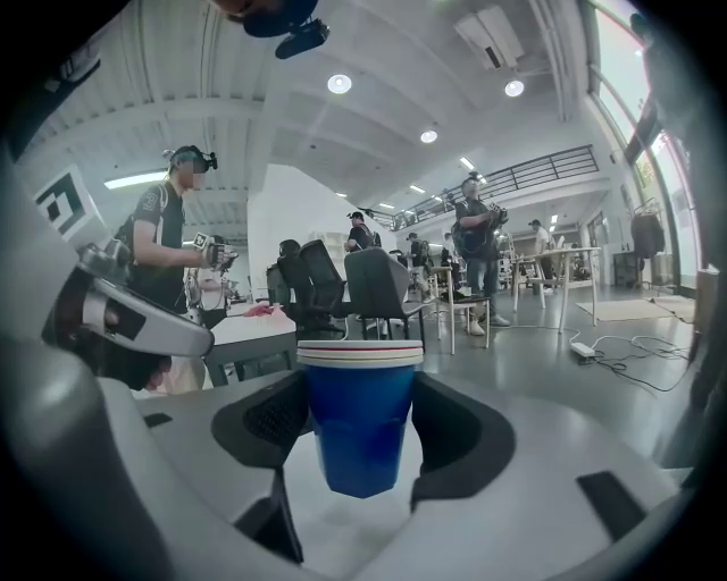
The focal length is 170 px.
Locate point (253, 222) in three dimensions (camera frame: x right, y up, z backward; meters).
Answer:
(-1.809, 1.086, -2.460)

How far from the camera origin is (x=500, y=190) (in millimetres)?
3917

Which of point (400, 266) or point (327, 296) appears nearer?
point (400, 266)

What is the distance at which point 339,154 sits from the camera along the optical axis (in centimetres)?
554.1

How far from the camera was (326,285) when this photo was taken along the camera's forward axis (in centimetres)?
142.0

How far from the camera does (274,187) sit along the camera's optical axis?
3001 mm

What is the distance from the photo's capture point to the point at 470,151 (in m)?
4.290

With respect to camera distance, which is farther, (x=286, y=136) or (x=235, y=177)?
(x=286, y=136)

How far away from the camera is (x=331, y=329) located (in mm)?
2007

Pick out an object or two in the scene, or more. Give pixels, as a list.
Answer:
- blue cup (360, 423)

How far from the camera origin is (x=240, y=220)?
12.086 ft

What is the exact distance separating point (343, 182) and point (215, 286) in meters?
7.243

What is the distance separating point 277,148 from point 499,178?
23.543ft

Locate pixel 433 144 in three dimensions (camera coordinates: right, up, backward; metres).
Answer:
(2.529, 5.171, -4.818)

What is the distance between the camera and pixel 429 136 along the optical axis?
3.848 meters

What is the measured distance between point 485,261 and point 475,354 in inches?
35.48

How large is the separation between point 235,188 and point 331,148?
4.381 meters

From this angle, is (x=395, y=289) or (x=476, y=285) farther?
(x=476, y=285)
